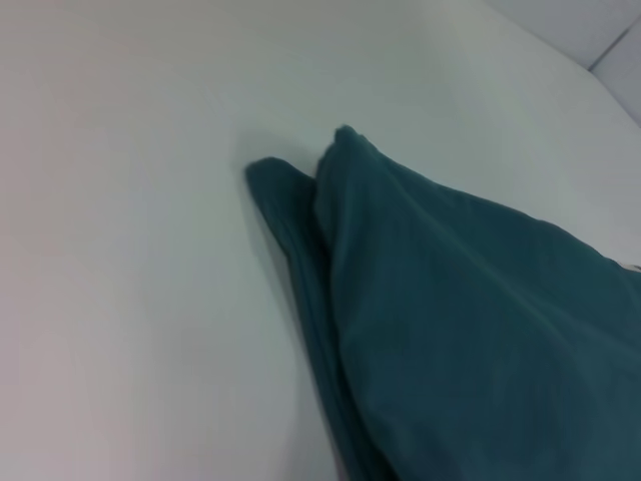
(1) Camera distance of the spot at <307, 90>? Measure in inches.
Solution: Estimated at 16.2 in.
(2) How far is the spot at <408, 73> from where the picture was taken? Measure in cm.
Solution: Its depth is about 55.7 cm.
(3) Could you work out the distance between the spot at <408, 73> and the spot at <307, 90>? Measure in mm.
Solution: Somewhere around 179 mm.
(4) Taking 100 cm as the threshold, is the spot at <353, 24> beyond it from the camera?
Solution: No
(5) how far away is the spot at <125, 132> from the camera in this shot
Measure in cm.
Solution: It's roughly 27.4 cm from the lens.
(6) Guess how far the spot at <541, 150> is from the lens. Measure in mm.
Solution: Maybe 630 mm.
